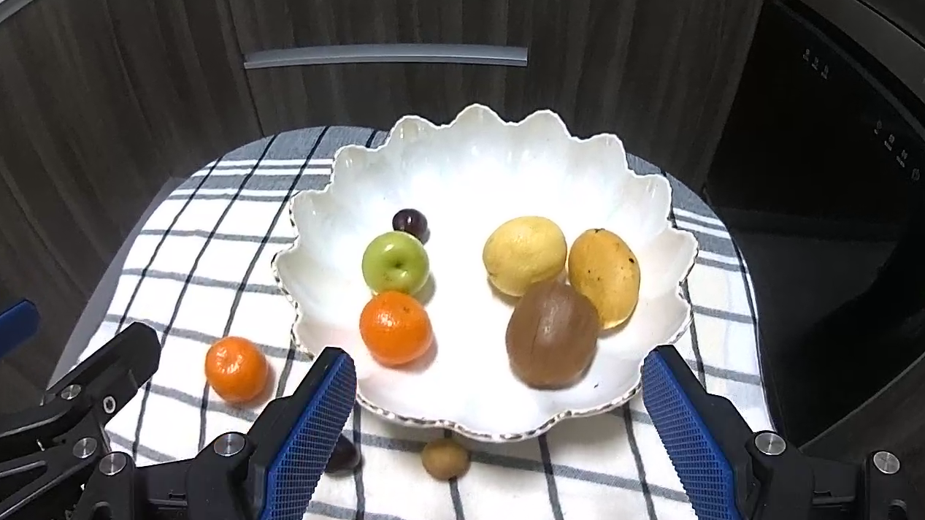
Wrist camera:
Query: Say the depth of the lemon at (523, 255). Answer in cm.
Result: 29.9 cm
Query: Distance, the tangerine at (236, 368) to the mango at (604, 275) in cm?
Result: 25.6 cm
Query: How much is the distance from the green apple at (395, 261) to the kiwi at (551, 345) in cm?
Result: 11.9 cm
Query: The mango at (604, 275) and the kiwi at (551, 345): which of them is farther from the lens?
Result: The mango
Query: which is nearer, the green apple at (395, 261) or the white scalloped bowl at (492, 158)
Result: The green apple
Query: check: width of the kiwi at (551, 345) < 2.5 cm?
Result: No
